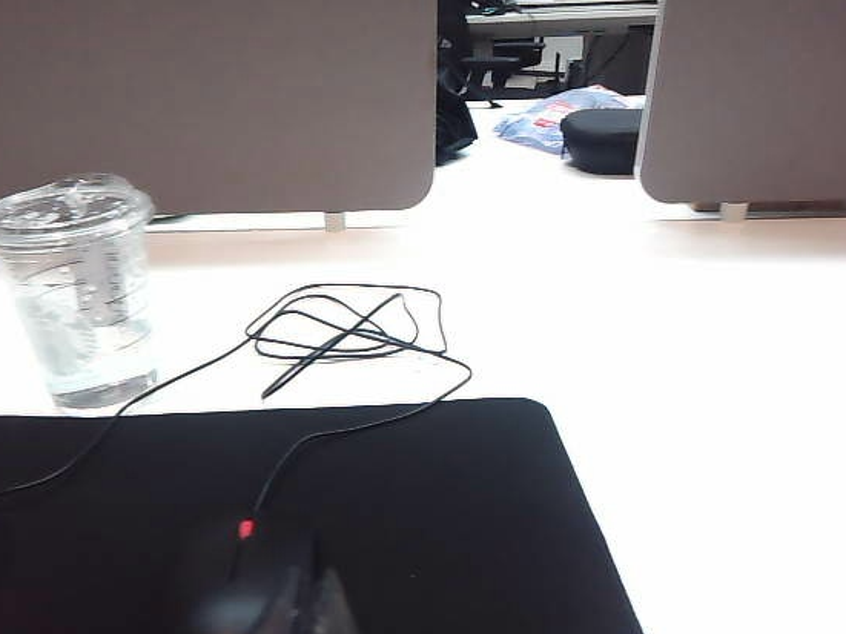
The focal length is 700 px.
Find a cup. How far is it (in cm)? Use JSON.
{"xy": [66, 238], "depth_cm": 37.0}
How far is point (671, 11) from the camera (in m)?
0.636
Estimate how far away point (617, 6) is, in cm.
283.8
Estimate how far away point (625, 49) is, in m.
2.869
